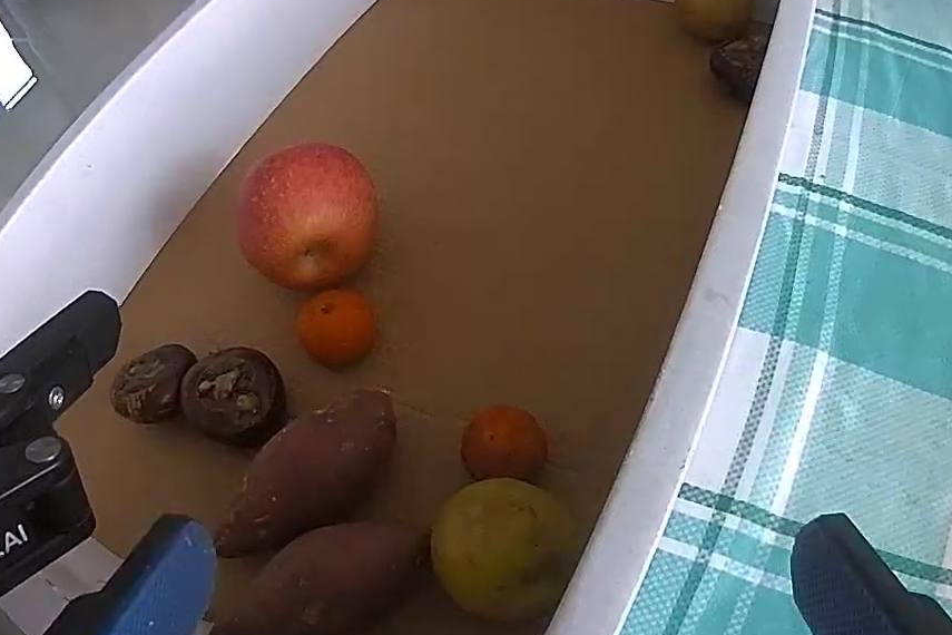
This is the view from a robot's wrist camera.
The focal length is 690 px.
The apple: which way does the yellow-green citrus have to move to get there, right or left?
Left.

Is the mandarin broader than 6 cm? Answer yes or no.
No.

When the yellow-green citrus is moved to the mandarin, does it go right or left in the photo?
Left.

